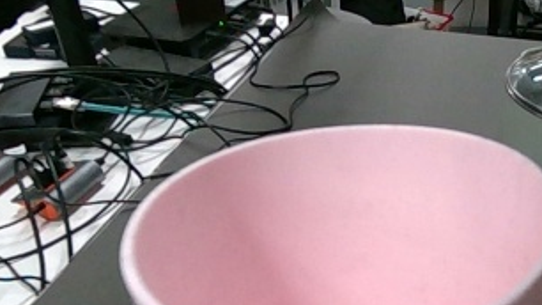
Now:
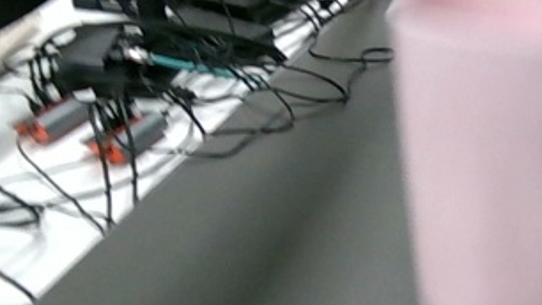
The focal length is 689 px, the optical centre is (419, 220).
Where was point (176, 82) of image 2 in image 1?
[111, 127]
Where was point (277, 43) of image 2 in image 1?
[216, 76]
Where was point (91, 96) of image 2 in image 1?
[21, 151]
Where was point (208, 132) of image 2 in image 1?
[146, 176]
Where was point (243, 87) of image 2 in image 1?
[182, 126]
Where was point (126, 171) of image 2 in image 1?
[60, 227]
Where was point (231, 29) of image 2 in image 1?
[165, 67]
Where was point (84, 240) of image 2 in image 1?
out of view
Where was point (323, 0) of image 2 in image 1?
[262, 27]
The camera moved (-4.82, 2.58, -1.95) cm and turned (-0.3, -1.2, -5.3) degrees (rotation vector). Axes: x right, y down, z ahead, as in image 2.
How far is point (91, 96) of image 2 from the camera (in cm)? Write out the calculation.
Same point in image 1: (21, 151)
Lens distortion: small
Corrected for the turn = (21, 151) rotated by (0.3, 1.2, 5.3) degrees = (48, 113)
Disparity in x = 48 - 91 = -43 px
Pixels from centre = 48 - 419 = -371 px
Depth = (focal length × move right - pixels from centre × move ahead) / disparity = (689 × (-4.82) - (-371) × (-1.95)) / (-43) = (-3320.98 - 723.45) / (-43) = -4044.43 / (-43) = 94.1 cm
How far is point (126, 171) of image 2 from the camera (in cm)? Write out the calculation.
Same point in image 1: (60, 227)
Lens distortion: small
Corrected for the turn = (60, 227) rotated by (0.3, 1.2, 5.3) degrees = (79, 191)
Disparity in x = 79 - 126 = -47 px
Pixels from centre = 79 - 419 = -340 px
Depth = (focal length × move right - pixels from centre × move ahead) / disparity = (689 × (-4.82) - (-340) × (-1.95)) / (-47) = (-3320.98 - 663) / (-47) = -3983.98 / (-47) = 84.8 cm
